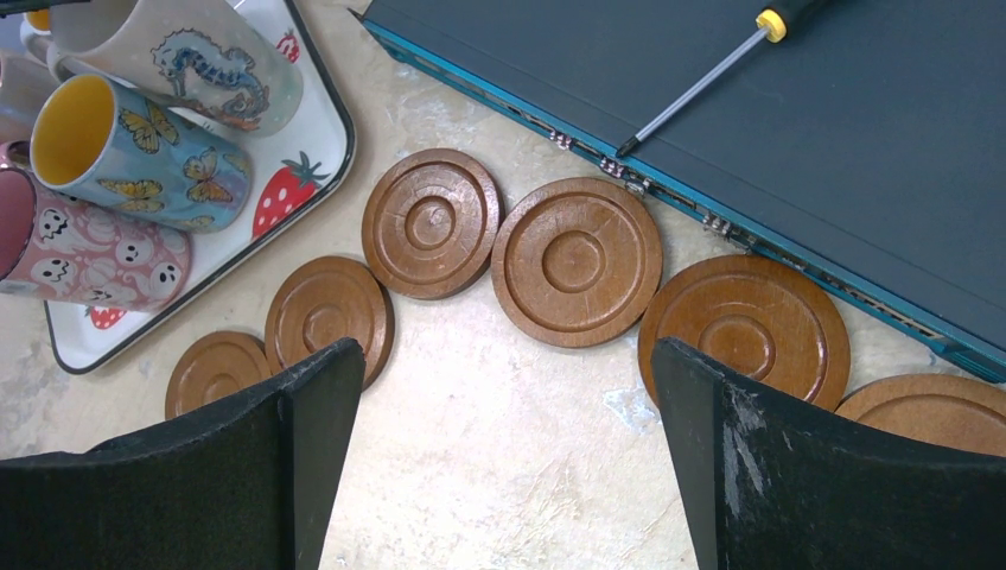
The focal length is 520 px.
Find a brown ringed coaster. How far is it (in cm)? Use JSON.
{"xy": [578, 252], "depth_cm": 33.0}
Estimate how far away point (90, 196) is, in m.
0.35
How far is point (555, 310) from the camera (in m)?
0.32
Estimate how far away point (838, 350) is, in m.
0.27
